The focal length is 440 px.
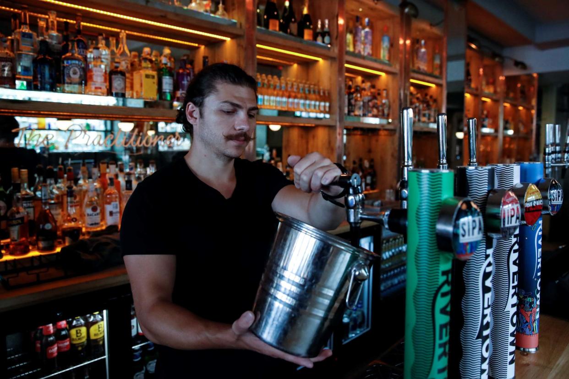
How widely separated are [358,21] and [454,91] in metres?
1.58

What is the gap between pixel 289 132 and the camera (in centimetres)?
339

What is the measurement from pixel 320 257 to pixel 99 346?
161 cm

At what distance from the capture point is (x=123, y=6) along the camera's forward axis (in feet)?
6.32

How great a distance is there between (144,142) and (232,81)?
4.39 feet

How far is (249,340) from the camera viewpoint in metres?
0.69

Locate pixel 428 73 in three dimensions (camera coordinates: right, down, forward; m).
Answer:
(1.35, -1.09, 4.15)

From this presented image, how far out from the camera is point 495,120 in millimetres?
6348

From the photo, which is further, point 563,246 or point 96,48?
point 96,48

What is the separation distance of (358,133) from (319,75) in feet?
3.09

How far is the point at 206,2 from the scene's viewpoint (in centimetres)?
247

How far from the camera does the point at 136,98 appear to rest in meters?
2.08

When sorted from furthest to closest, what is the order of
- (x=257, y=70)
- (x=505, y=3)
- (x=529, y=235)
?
(x=505, y=3) → (x=257, y=70) → (x=529, y=235)

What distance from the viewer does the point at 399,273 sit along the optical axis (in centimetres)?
342

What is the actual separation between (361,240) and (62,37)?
206cm

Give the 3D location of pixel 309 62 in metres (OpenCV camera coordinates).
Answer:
(0.18, -0.94, 3.25)

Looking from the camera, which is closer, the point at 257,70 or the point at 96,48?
the point at 96,48

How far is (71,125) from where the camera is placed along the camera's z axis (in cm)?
227

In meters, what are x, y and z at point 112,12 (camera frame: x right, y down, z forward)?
(-0.78, -0.80, 1.99)

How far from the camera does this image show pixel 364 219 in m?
0.66

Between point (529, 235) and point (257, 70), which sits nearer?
point (529, 235)

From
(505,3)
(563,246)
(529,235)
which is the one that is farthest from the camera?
(505,3)

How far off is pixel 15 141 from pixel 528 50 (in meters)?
6.40
